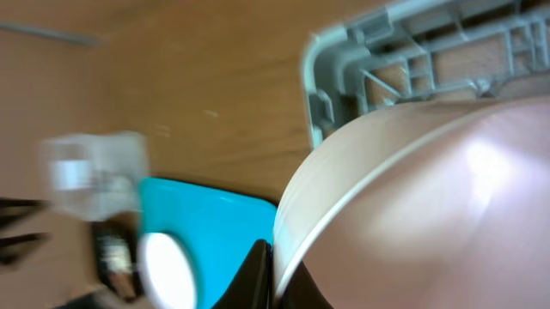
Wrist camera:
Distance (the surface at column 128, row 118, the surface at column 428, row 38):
64 cm
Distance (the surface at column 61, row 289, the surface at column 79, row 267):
7 cm
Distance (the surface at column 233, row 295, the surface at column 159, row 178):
59 cm
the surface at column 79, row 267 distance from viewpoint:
87 cm
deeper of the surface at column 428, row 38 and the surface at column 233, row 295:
The surface at column 428, row 38
